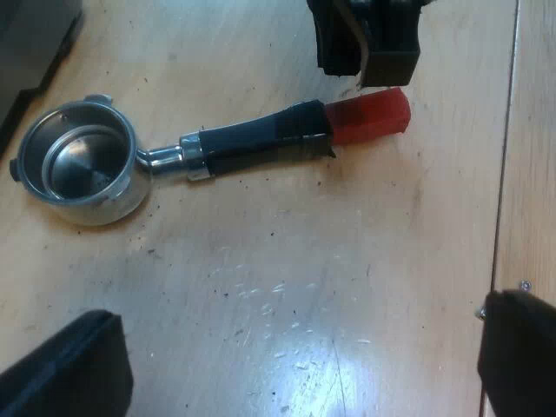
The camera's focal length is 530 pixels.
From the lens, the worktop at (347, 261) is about 284 mm away.
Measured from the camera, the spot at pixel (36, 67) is 304 mm away.
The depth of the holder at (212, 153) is 281 mm.
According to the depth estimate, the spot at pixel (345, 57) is 255 mm from the camera.
